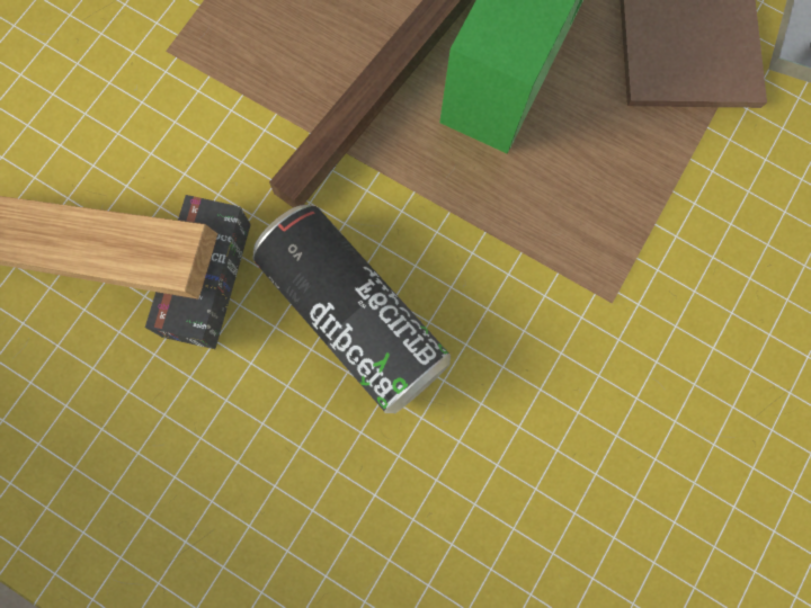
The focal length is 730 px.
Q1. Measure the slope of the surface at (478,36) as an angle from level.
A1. 0 degrees.

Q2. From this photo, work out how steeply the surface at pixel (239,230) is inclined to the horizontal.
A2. 89 degrees.

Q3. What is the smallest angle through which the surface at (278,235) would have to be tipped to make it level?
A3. 15 degrees.

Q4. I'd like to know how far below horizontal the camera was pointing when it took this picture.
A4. 77 degrees.

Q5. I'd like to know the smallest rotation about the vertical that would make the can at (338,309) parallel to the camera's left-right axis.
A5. 49 degrees.

